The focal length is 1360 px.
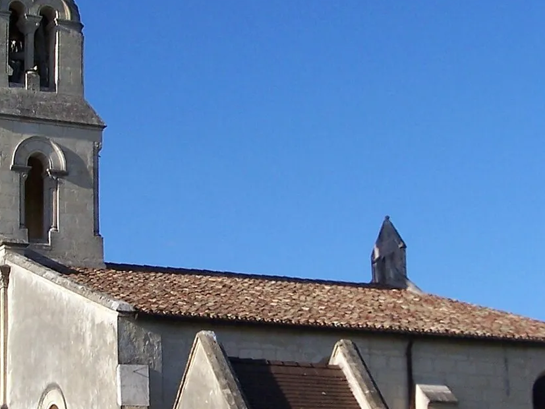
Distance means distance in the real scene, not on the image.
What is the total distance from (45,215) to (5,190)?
46.4 inches

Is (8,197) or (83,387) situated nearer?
(83,387)

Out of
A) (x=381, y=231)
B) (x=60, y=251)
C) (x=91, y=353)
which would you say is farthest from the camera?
(x=381, y=231)

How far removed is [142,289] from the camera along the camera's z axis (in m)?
30.1

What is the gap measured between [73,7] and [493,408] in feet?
51.2

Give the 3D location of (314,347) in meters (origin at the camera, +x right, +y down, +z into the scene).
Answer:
(0.90, 3.11, 29.43)

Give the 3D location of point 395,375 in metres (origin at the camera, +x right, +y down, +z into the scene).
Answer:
(2.74, 3.81, 30.34)

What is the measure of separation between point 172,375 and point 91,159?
393 inches

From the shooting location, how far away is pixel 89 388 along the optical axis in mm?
27657

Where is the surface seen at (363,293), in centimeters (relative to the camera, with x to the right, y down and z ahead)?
(235, 229, 3503)

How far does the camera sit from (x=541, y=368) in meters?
32.6

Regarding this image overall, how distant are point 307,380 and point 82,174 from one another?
10.5 meters

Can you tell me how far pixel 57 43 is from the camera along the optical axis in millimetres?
36528

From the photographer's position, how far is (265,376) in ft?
89.7

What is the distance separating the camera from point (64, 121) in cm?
3564

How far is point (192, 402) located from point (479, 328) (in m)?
9.07

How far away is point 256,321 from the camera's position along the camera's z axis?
28657 mm

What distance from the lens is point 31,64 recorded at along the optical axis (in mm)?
36140

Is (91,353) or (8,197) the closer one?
(91,353)

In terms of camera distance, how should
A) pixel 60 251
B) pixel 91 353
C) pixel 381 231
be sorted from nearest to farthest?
pixel 91 353 < pixel 60 251 < pixel 381 231

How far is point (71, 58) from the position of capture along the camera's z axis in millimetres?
36552

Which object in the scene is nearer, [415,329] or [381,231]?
[415,329]

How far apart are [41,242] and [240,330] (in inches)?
328
